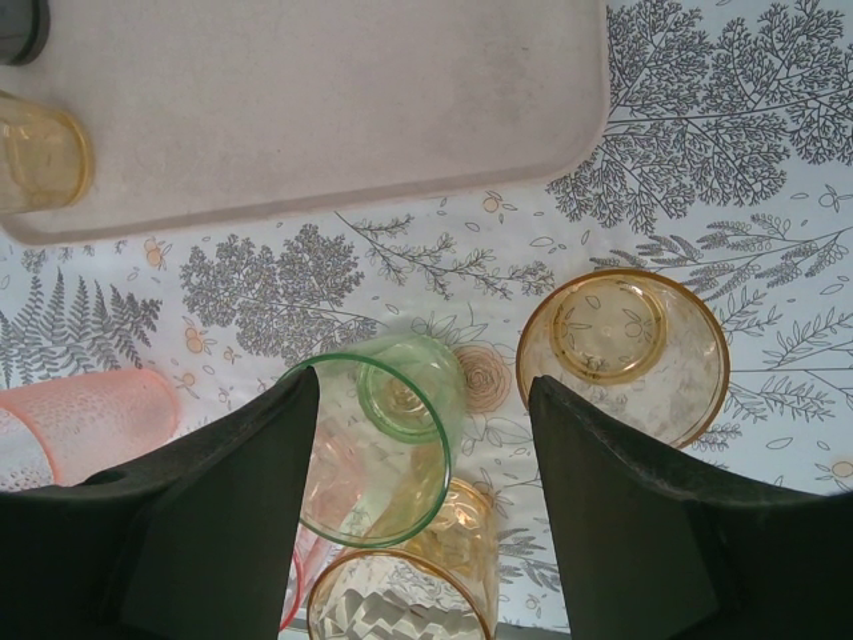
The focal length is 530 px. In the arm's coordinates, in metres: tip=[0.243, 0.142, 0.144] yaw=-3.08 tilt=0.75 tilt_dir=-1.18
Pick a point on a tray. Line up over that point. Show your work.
Tray: at (229, 112)
Spot straight below the gripper: (499, 314)
Error right in the image ≈ -0.152 m
Error up in the image ≈ 0.109 m
Image right, in the arm's axes = (cos(yaw), sin(yaw)) = (cos(-3.08), sin(-3.08)) = (-0.998, -0.062)
Image up, in the arm's axes = (-sin(yaw), cos(yaw)) = (0.062, -0.998)
Move = error right * image right + error up * image up = -0.152 * (-0.998, -0.062) + 0.109 * (0.062, -0.998) = (0.158, -0.099) m
New position = tip + move = (0.243, 0.142) + (0.158, -0.099) = (0.401, 0.043) m
Distance to move = sqrt(0.158^2 + (-0.099)^2) = 0.186 m
Lined up before the move (within 0.02 m)? 0.186 >= 0.02, so no
